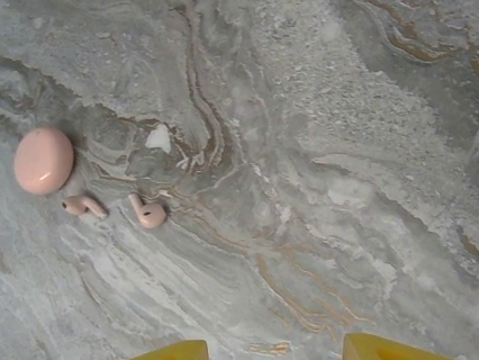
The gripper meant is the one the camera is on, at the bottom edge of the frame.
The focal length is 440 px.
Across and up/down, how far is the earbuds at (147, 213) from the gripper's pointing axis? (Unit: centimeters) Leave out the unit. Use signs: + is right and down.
[-7.7, 5.8]
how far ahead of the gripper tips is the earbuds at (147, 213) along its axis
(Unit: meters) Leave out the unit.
0.166
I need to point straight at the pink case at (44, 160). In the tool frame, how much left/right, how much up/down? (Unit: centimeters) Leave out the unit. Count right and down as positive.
[-15.9, 4.2]
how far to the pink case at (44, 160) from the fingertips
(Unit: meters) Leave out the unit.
0.268
